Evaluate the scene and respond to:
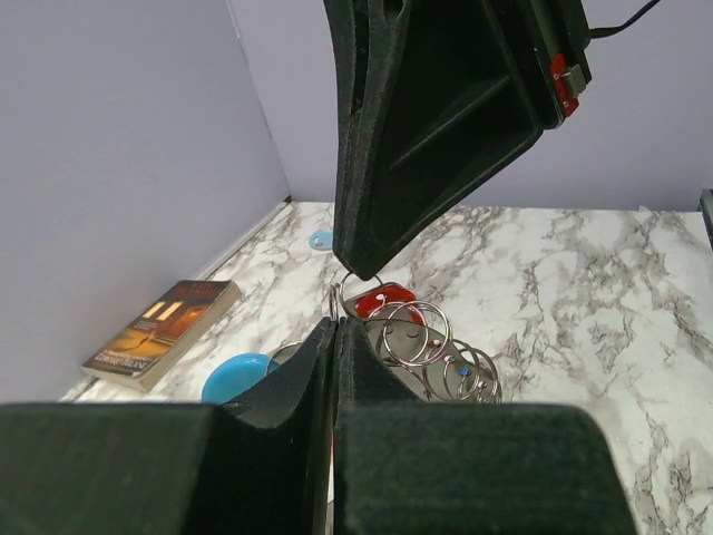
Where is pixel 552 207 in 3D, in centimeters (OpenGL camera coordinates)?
(32.8, 11.2, -74.6)

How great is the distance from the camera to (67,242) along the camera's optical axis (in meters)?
0.567

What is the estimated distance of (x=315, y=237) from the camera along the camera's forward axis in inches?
30.45

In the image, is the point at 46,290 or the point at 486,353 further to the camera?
the point at 46,290

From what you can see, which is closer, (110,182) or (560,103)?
(560,103)

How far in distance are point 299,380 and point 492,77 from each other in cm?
11.4

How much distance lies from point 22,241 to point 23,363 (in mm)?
151

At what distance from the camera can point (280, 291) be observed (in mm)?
662

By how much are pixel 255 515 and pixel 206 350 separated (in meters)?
0.576

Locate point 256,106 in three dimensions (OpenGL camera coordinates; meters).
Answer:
(-0.204, 0.329, -0.857)

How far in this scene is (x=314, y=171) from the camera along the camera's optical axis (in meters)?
0.914

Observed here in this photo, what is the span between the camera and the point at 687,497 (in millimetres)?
328

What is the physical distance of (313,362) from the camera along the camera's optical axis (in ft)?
0.331

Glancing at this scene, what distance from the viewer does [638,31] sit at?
0.562 metres

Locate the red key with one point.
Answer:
(379, 301)

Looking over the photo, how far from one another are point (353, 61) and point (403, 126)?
27 mm

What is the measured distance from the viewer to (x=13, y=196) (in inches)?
20.04

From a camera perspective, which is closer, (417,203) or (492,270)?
(417,203)
